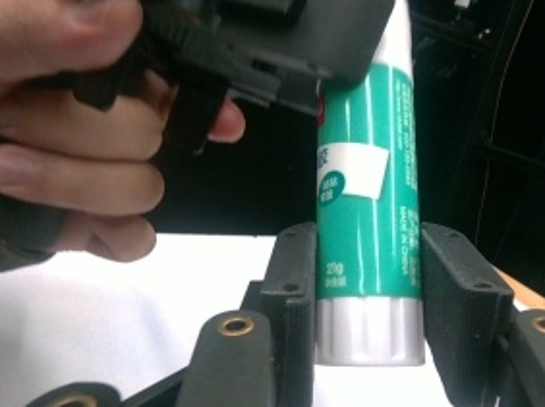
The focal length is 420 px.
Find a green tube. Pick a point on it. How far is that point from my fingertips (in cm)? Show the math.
Where the fingertips would meet: pixel (357, 255), depth ≈ 11.2 cm
Green tube: pixel (368, 145), depth ≈ 9.2 cm
Forward = object depth − fingertip depth = 9.2 − 11.2 = -2.0 cm
Right of the fingertips ≈ 0.1 cm
Down from the fingertips ≈ -2.5 cm
Distance = √(forward² + right² + down²) = √((-2.0)² + 0.1² + (-2.5)²) = 3.2 cm
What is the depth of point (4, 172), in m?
0.132
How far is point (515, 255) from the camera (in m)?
1.446
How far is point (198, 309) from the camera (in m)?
0.307
